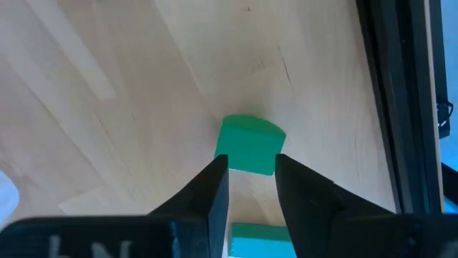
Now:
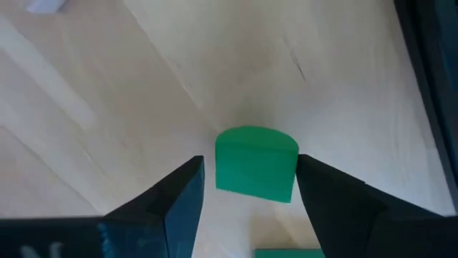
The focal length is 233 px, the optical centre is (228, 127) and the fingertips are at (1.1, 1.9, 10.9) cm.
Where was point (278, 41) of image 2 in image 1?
[272, 49]
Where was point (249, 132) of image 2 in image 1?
[246, 120]
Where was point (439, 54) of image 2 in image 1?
[388, 77]
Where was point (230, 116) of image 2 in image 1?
[229, 105]
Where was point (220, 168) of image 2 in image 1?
[221, 147]
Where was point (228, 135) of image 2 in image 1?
[230, 121]
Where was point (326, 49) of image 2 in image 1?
[309, 59]
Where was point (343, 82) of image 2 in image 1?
[319, 87]
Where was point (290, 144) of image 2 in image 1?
[277, 132]
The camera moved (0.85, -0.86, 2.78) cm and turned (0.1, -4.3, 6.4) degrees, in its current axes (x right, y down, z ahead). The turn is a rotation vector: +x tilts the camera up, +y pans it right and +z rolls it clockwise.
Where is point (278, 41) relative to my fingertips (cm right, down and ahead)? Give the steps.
Same point in image 1: (272, 49)
Lens distortion: small
Corrected for the turn = (272, 49) rotated by (-0.1, 4.3, -6.4) degrees = (281, 43)
Parallax in x = 281 − 278 = 3 px, too small to triangulate
Estimated depth ≈ 10.9 cm
Right of the camera = (x − centre x) × depth / focal length = (278 − 228) × 10.9 / 233 = 2.3 cm
Down from the camera = (y − centre y) × depth / focal length = (41 − 127) × 10.9 / 233 = -4.0 cm
From the fingertips = (right, down, depth) − fingertips = (2.3, -4.0, 10.9) − (1.1, 1.9, 10.9) = (1.2, -5.9, 0.0) cm
Between the fingers? no
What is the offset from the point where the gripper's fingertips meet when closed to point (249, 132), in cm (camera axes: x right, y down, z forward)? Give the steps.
Same point in image 1: (246, 120)
Lens distortion: small
Corrected for the turn = (246, 120) rotated by (-0.1, 4.3, -6.4) degrees = (263, 117)
Parallax in y = 117 − 132 = -15 px
Pixels from centre = 117 − 127 = -10 px
Depth = (focal length × move down − pixels from centre × move ahead) / parallax = (233 × (-0.86) − (-10) × 2.78) / (-15) = (-200.38 − (-27.8)) / (-15) = -172.58 / (-15) = 11.5 cm
Right of the camera = (x − centre x) × depth / focal length = (249 − 228) × 11.5 / 233 = 1.0 cm
Down from the camera = (y − centre y) × depth / focal length = (132 − 127) × 11.5 / 233 = 0.2 cm
From the fingertips = (right, down, depth) − fingertips = (1.0, 0.2, 11.5) − (1.1, 1.9, 10.9) = (-0.1, -1.7, 0.6) cm
Between the fingers? maybe
